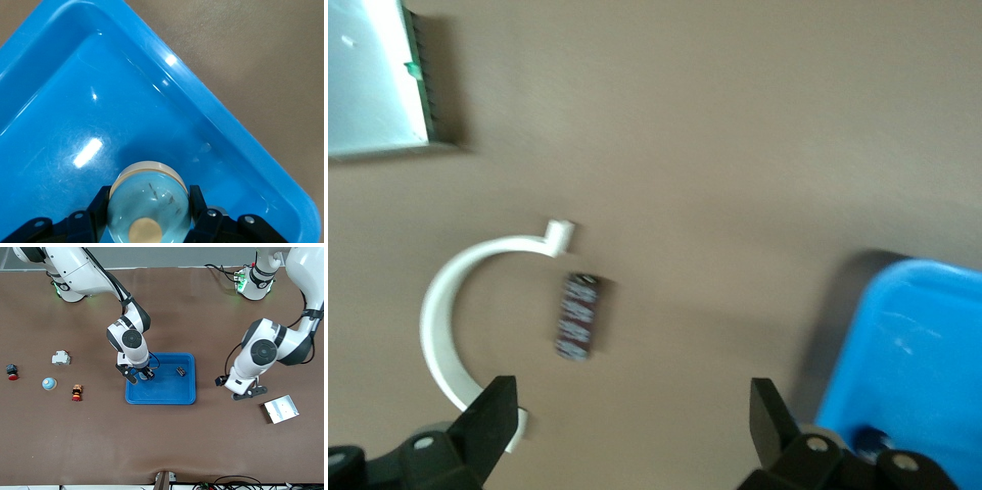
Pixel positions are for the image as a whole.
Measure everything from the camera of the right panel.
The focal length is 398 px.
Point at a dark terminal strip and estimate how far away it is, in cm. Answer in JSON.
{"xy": [580, 316], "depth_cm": 29.4}
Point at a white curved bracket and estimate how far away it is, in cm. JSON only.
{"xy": [436, 316], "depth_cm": 31.4}
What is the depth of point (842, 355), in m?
0.285
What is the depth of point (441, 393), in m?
0.345
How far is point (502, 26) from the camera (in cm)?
28.0
